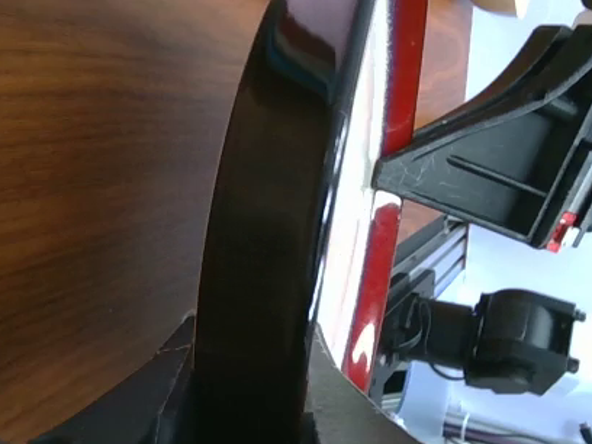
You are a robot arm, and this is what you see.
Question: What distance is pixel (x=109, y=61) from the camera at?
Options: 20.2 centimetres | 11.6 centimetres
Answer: 20.2 centimetres

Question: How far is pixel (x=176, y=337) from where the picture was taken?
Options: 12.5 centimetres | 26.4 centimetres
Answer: 12.5 centimetres

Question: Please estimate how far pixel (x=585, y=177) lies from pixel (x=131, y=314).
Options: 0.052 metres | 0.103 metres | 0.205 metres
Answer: 0.205 metres

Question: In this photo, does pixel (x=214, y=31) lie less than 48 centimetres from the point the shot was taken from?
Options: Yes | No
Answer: Yes

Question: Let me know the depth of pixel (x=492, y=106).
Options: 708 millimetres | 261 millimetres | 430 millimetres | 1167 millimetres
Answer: 261 millimetres

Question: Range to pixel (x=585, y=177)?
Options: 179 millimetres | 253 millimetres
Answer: 253 millimetres

